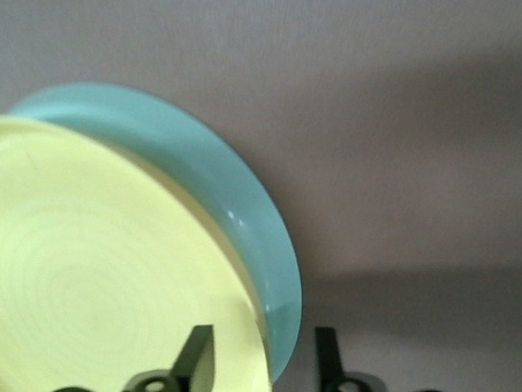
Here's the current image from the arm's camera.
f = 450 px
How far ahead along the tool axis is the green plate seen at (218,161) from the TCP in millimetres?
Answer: Around 25 mm to go.
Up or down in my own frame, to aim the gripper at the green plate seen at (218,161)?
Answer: Move up.
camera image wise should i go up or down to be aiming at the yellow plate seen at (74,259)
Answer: Up, in the camera frame.
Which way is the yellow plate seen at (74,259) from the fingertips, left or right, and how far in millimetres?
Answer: Approximately 90 mm to the left.
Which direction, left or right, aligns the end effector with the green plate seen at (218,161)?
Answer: Hmm, left.
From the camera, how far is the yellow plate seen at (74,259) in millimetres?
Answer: About 203 mm.
